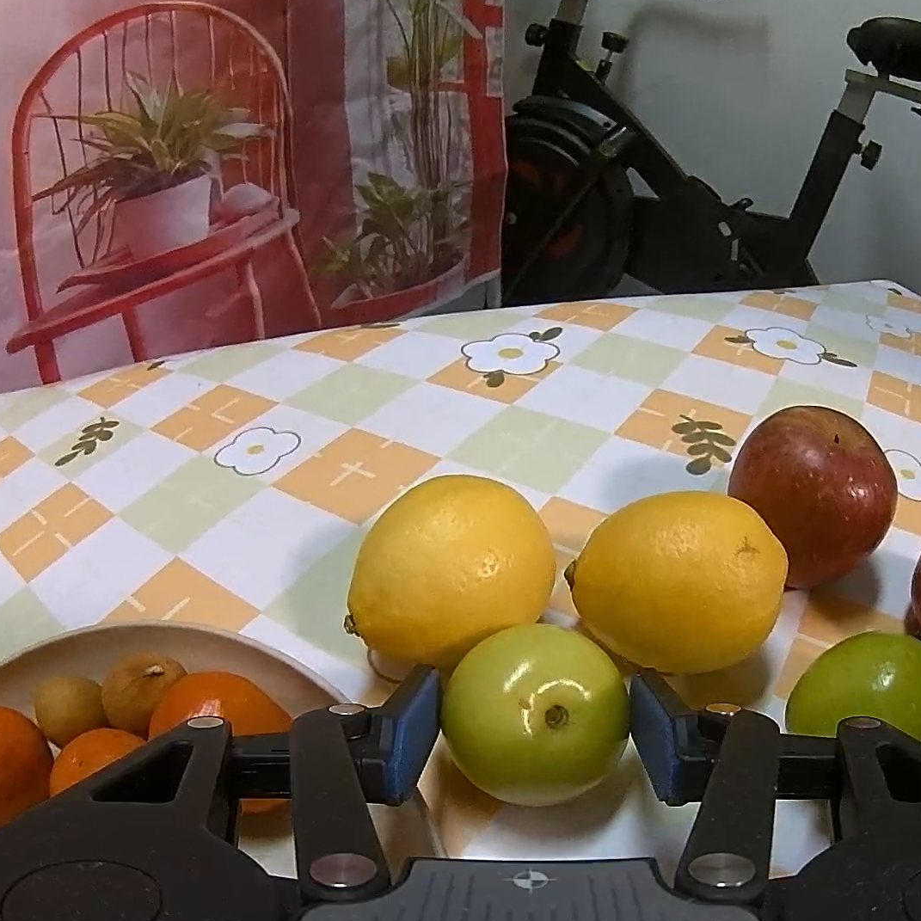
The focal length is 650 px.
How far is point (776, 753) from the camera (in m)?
0.090
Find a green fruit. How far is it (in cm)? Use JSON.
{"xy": [533, 706], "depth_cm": 13.9}
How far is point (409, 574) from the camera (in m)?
0.171
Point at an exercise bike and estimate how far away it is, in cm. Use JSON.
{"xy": [576, 229], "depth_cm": 123.0}
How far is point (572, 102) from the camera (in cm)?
107.7
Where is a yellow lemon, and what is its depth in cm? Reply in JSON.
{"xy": [676, 582], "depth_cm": 17.0}
